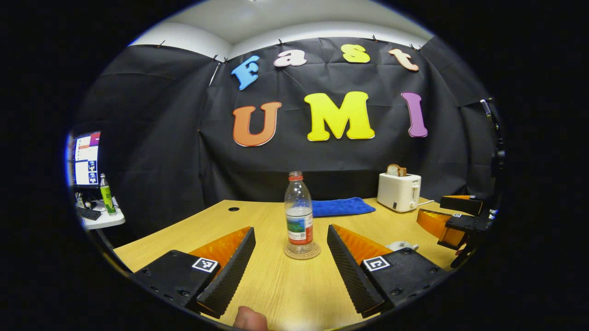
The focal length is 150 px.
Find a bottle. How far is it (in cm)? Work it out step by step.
Position in the image: (297, 196)
Opposite edges: (285, 213), (312, 211)
Size in pixels = sqrt((312 - 285)^2 + (213 - 211)^2) = 27 px
True size ≈ 5.5 cm
Depth = focal length * true size / size in pixels = 150 * 5.5 / 27 = 30.6 cm
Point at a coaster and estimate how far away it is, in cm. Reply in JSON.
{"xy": [315, 249], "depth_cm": 30.4}
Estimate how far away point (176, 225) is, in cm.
37.8
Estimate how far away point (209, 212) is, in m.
0.563
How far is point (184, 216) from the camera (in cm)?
64.9
